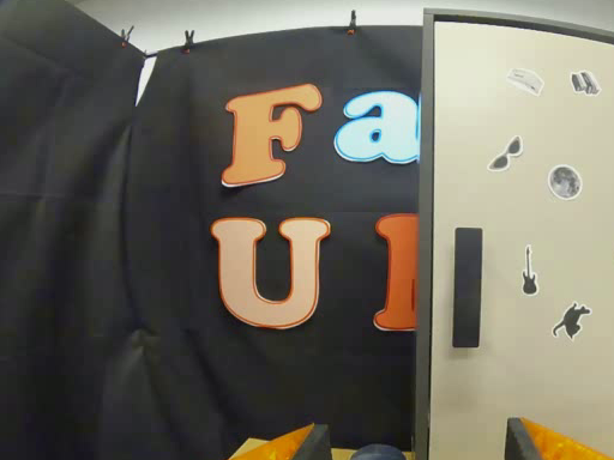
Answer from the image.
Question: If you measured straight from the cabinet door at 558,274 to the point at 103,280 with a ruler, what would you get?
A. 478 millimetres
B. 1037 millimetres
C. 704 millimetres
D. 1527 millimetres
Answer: B

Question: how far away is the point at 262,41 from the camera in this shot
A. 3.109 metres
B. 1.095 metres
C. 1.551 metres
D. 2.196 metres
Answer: B

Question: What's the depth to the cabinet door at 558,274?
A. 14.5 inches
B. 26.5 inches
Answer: A

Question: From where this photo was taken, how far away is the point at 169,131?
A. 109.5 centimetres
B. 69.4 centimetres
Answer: A

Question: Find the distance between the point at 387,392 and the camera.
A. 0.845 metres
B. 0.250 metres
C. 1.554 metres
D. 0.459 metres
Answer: A

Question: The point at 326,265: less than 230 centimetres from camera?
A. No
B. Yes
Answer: B

